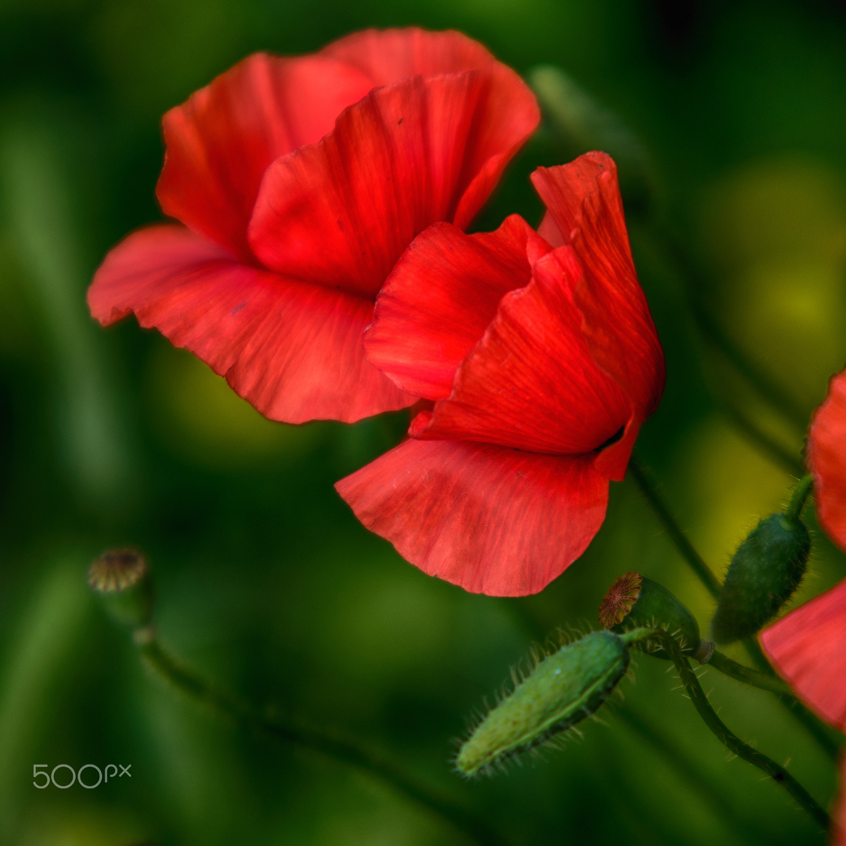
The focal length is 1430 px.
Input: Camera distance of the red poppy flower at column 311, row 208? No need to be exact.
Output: 0.15 metres
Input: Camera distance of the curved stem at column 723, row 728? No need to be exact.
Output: 0.15 metres
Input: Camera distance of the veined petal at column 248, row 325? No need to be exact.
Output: 0.16 metres
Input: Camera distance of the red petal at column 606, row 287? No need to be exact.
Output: 0.14 metres
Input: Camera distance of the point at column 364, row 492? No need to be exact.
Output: 0.15 metres
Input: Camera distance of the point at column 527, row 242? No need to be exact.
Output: 0.14 metres
